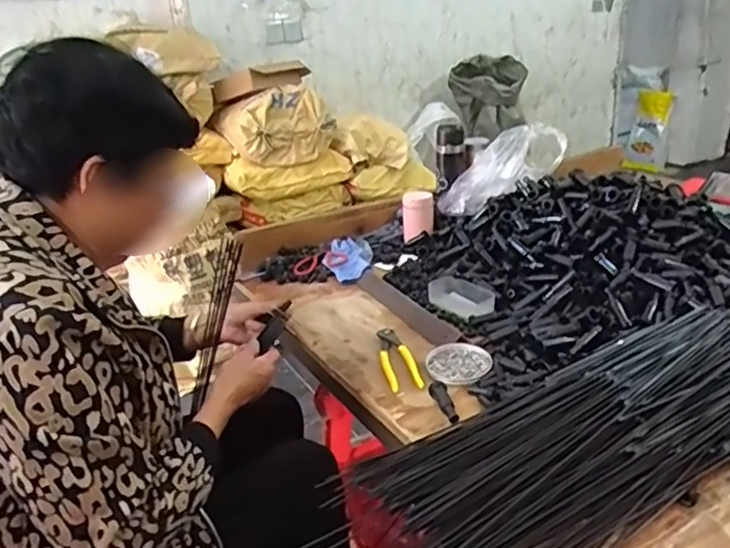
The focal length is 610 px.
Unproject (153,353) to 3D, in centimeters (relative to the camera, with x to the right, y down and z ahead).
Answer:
(-26.2, 9.8, 76.0)

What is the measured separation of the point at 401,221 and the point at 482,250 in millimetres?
308

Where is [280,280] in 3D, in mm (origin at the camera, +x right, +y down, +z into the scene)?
(-163, 12, 1189)

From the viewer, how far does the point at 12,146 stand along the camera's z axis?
0.66m

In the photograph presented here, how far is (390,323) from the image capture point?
1001 mm

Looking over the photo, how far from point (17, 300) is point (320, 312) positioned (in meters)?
0.55

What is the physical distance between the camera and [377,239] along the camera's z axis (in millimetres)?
1309

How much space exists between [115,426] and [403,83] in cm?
250.4

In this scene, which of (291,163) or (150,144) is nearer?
(150,144)

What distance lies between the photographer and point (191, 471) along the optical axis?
2.320ft

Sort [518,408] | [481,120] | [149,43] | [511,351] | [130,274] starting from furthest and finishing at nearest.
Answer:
[481,120], [149,43], [130,274], [511,351], [518,408]

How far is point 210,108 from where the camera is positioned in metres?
2.28

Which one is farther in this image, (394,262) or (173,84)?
(173,84)

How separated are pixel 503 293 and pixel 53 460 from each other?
673 mm

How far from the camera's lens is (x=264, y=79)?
7.170 feet

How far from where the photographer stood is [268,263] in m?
1.23

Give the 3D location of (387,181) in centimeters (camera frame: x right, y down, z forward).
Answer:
(8.8, -36.0, 238.7)

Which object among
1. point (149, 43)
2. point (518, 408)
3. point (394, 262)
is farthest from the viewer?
point (149, 43)

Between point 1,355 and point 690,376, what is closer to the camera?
point 1,355

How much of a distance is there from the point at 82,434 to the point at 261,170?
1705mm

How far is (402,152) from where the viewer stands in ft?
7.74

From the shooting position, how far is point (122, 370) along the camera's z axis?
654 mm

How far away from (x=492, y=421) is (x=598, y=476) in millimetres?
135
